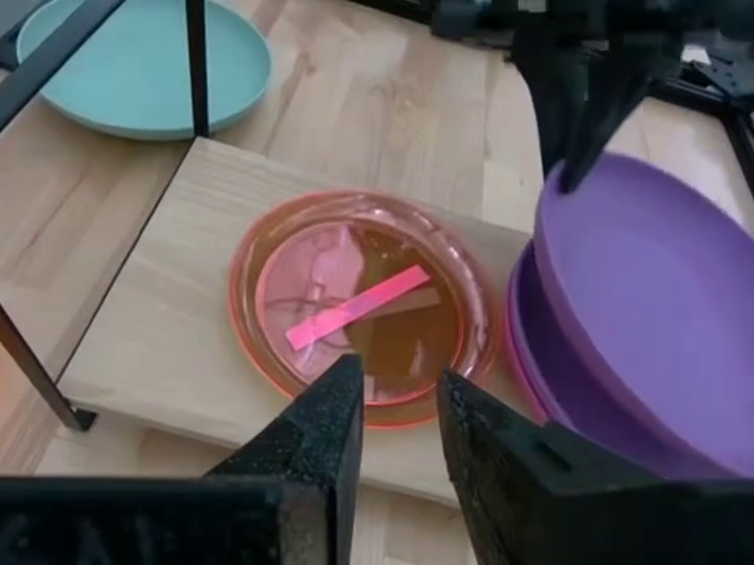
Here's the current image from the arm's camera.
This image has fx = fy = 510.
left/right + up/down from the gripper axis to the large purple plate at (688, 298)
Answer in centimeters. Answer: Right 20.0 centimeters, down 6.1 centimeters
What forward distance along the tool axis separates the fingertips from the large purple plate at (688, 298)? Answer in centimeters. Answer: Roughly 19.2 centimeters
